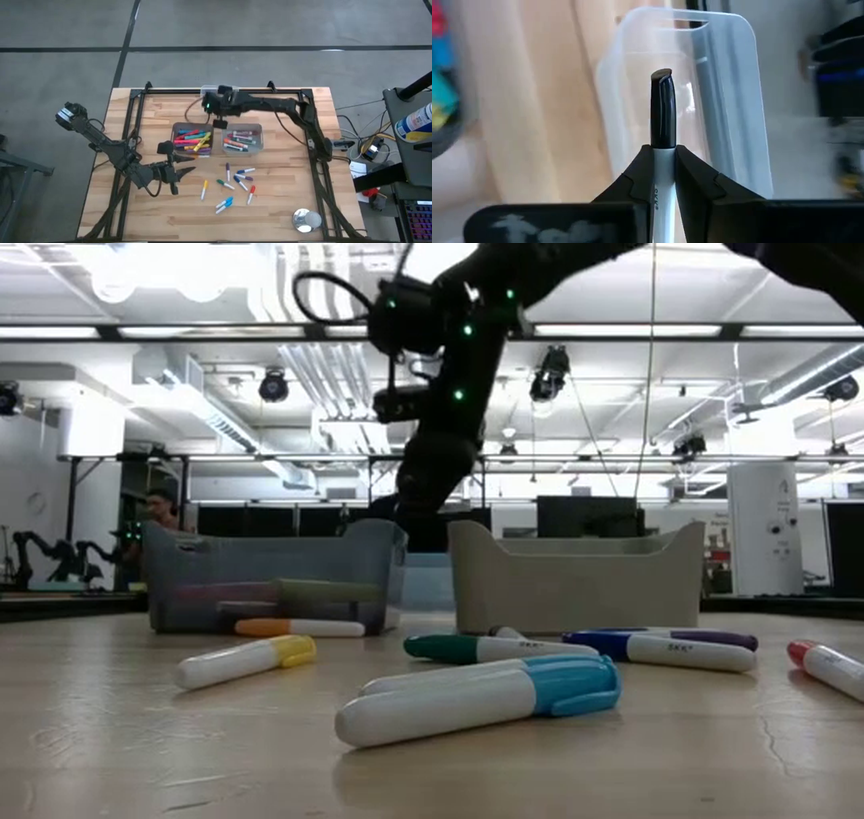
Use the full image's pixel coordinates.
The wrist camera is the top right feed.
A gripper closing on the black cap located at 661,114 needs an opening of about 1.1 centimetres.
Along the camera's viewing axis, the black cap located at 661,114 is 9.9 centimetres out.
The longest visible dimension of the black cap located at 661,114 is 3.7 centimetres.
